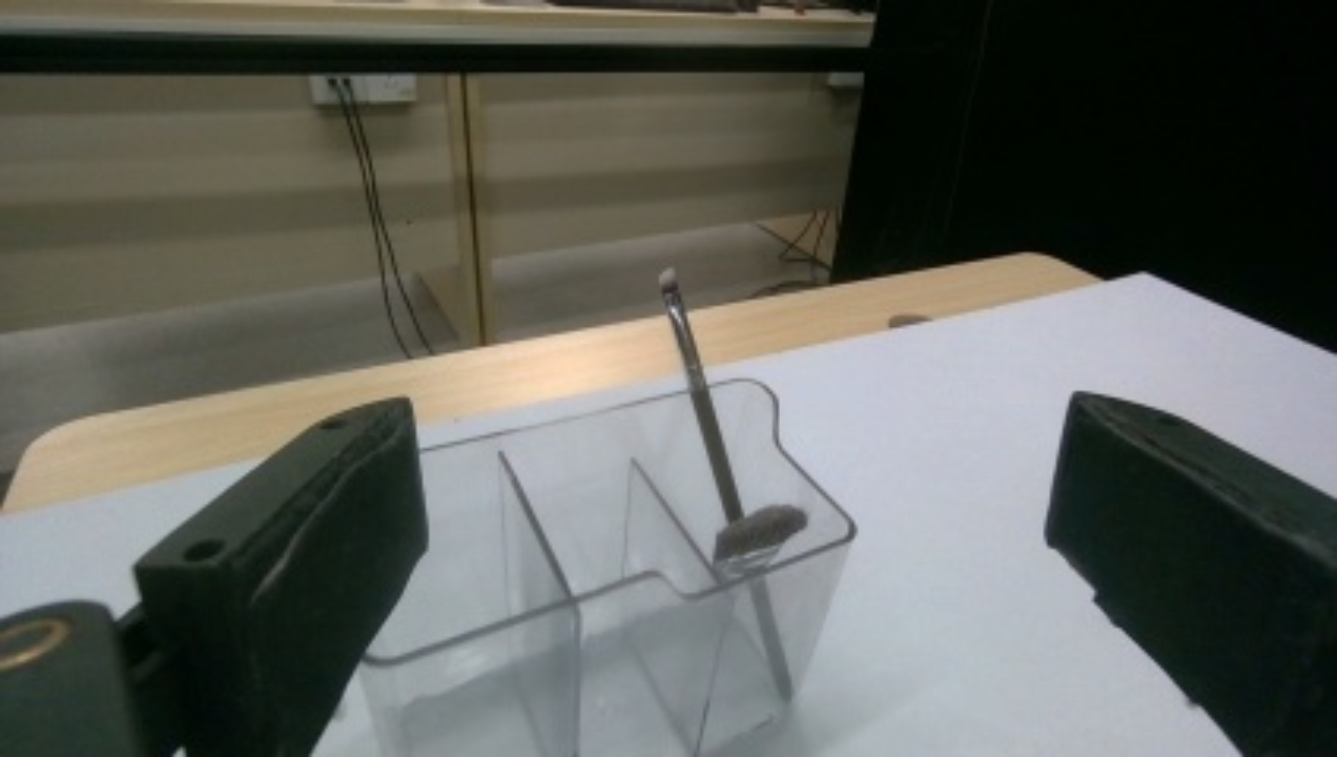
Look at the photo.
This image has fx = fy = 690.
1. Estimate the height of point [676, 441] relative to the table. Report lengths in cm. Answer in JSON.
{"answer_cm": 8.7}
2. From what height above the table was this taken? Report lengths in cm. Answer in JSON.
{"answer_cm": 22.2}
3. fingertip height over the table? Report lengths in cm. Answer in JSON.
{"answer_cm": 15.4}
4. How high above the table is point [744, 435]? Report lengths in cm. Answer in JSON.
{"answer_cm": 8.5}
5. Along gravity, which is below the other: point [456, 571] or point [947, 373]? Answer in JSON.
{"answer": "point [947, 373]"}
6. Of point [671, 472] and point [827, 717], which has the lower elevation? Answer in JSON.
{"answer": "point [827, 717]"}
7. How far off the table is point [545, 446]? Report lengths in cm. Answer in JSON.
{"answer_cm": 9.5}
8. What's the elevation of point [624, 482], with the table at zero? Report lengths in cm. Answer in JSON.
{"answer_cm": 7.6}
